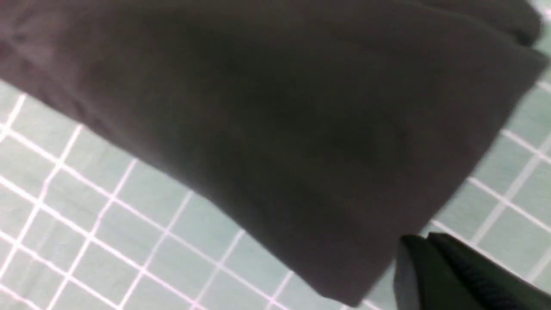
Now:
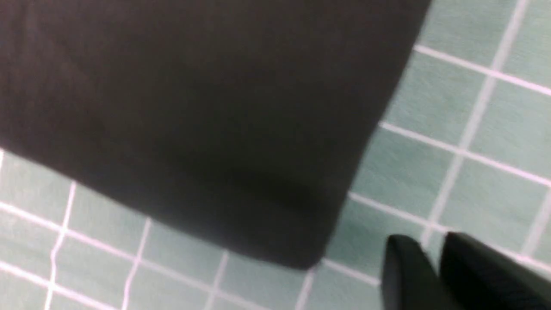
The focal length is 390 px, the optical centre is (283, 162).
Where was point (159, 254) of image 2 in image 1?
[240, 269]
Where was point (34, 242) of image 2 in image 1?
[143, 240]
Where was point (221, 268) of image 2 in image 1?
[284, 289]
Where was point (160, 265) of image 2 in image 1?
[239, 277]
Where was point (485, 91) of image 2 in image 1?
[497, 209]
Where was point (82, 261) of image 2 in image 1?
[178, 262]
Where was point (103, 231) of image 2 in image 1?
[202, 244]
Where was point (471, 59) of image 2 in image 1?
[493, 186]
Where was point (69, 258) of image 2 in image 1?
[169, 258]
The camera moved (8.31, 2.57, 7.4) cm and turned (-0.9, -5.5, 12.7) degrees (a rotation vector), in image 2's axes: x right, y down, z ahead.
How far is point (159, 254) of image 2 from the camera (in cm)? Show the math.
In image 1: (240, 269)
Lens distortion: small
Corrected for the turn = (240, 269) rotated by (0.9, 5.5, -12.7) degrees = (301, 265)
Parallax in x = 301 - 159 = 142 px
Pixels from centre = 301 - 283 = 18 px
Depth = (focal length * move right - pixels from centre * move ahead) / parallax = (390 * 8.31 - 18 * 7.4) / 142 = (3240.9 - 133.2) / 142 = 3107.7 / 142 = 21.9 cm
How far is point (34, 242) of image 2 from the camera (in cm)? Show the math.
In image 1: (143, 240)
Lens distortion: small
Corrected for the turn = (143, 240) rotated by (0.9, 5.5, -12.7) degrees = (203, 256)
Parallax in x = 203 - 34 = 169 px
Pixels from centre = 203 - 283 = -80 px
Depth = (focal length * move right - pixels from centre * move ahead) / parallax = (390 * 8.31 - (-80) * 7.4) / 169 = (3240.9 - (-592)) / 169 = 3832.9 / 169 = 22.7 cm
